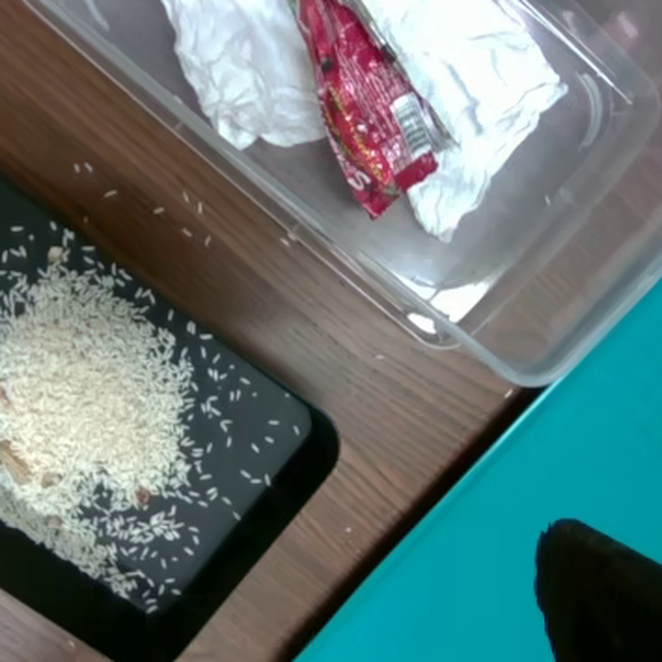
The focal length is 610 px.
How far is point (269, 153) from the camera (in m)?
0.34
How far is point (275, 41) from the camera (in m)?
0.31
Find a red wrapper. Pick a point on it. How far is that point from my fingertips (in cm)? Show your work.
Where the fingertips would meet: at (246, 542), depth ≈ 9.5 cm
Red wrapper: at (381, 124), depth ≈ 31.7 cm
Ahead = object depth - fingertip depth = 31.7 - 9.5 = 22.2 cm
Right of the fingertips ≈ 6.9 cm
Down from the fingertips ≈ -14.1 cm
Straight-line distance = √(ahead² + right² + down²) = √(22.2² + 6.9² + (-14.1)²) = 27.2 cm
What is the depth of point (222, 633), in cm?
38.6
